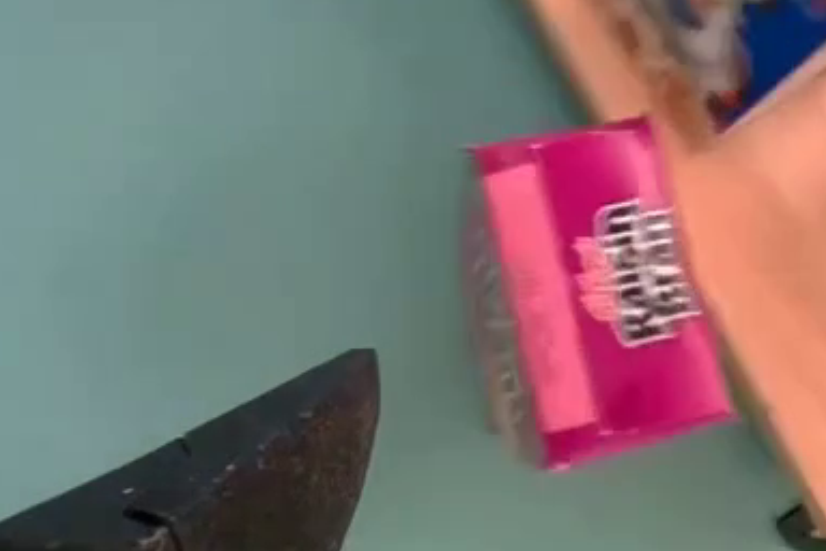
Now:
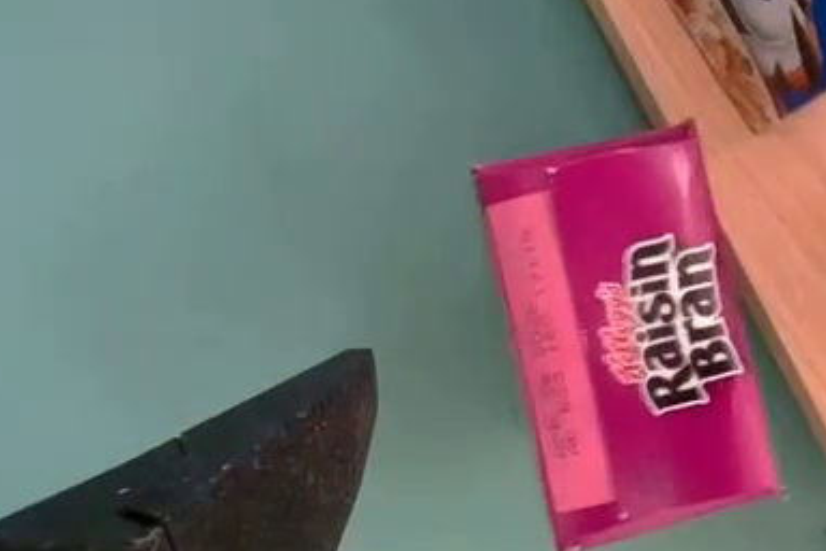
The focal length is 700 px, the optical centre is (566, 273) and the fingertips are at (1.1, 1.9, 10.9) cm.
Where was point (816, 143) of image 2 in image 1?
[748, 164]
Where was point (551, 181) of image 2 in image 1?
[535, 156]
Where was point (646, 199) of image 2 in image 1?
[614, 170]
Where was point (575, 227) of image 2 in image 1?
[555, 192]
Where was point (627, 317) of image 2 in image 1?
[600, 265]
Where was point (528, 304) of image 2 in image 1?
[516, 256]
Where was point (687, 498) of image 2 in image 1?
[656, 417]
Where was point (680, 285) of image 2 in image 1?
[645, 240]
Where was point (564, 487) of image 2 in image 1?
[551, 411]
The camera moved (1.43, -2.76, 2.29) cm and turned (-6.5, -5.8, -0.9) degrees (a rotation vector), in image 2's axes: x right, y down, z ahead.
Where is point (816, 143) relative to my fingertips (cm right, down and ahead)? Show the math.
Match in image 1: (748, 164)
Lens distortion: small
With the camera's turn undone = (748, 164) rotated by (6.5, 5.8, 0.9) degrees = (834, 79)
Disparity in y = 79 - 143 = -64 px
Pixels from centre = 79 - 273 = -194 px
Depth = (focal length * move down - pixels from centre * move ahead) / disparity = (700 * (-2.76) - (-194) * 2.29) / (-64) = (-1932 - (-444.26)) / (-64) = -1487.74 / (-64) = 23.2 cm
Right of the camera = (x - centre x) * depth / focal length = (816 - 566) * 23.2 / 700 = 8.3 cm
Down from the camera = (y - centre y) * depth / focal length = (143 - 273) * 23.2 / 700 = -4.3 cm
Offset = (right, down, depth) - fingertips = (8.3, -4.3, 23.2) - (1.1, 1.9, 10.9) = (7.2, -6.2, 12.3) cm
If I closed now, would that point be between the fingertips? no
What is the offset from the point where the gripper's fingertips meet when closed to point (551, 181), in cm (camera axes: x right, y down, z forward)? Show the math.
Match in image 1: (535, 156)
Lens distortion: small
With the camera's turn undone = (535, 156) rotated by (6.5, 5.8, 0.9) degrees = (609, 72)
Disparity in y = 72 - 181 = -109 px
Pixels from centre = 72 - 273 = -201 px
Depth = (focal length * move down - pixels from centre * move ahead) / disparity = (700 * (-2.76) - (-201) * 2.29) / (-109) = (-1932 - (-460.29)) / (-109) = -1471.71 / (-109) = 13.5 cm
Right of the camera = (x - centre x) * depth / focal length = (551 - 566) * 13.5 / 700 = -0.3 cm
Down from the camera = (y - centre y) * depth / focal length = (181 - 273) * 13.5 / 700 = -1.8 cm
Offset = (right, down, depth) - fingertips = (-0.3, -1.8, 13.5) - (1.1, 1.9, 10.9) = (-1.4, -3.7, 2.6) cm
If I closed now, would that point be between the fingertips? no
